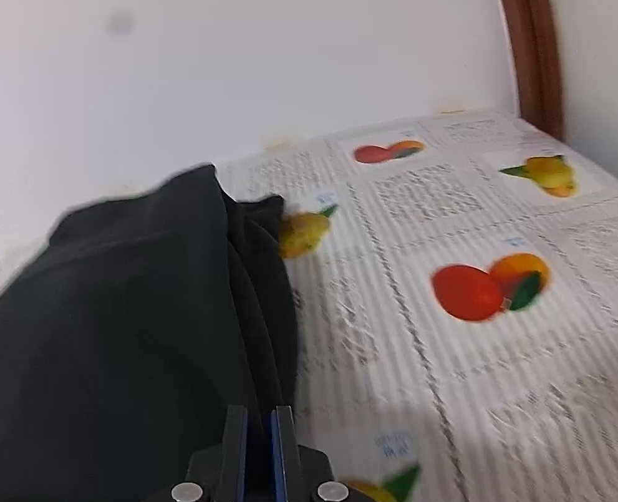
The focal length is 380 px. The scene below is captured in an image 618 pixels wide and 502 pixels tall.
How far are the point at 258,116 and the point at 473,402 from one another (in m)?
0.440

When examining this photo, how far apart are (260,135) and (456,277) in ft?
1.174

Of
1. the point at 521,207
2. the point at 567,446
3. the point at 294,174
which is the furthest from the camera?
the point at 294,174

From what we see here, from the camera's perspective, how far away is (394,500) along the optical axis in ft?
0.434

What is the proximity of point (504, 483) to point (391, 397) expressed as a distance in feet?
0.234

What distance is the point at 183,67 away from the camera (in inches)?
17.45

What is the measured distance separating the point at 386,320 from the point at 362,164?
9.34 inches

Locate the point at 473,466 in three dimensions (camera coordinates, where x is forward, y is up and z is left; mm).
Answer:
(137, -88, -75)

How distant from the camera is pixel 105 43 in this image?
40.3 centimetres

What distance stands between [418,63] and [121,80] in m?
0.395

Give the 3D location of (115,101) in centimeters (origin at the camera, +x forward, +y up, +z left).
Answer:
(45.1, 21.5, 25.2)

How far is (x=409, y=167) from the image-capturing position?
0.389 meters

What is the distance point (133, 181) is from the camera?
517mm

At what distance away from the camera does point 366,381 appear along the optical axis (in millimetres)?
187

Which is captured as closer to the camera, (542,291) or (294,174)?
(542,291)

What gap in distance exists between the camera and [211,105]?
0.479m

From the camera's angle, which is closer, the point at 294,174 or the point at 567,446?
the point at 567,446

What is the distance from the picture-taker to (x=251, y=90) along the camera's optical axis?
474mm

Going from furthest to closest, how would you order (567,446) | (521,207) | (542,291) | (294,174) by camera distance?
(294,174)
(521,207)
(542,291)
(567,446)

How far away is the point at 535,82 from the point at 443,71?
0.462ft

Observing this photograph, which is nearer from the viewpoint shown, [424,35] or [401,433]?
[401,433]

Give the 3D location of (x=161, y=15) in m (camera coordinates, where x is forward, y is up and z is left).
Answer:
(0.400, 0.311, 0.170)

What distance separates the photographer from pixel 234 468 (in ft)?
0.257
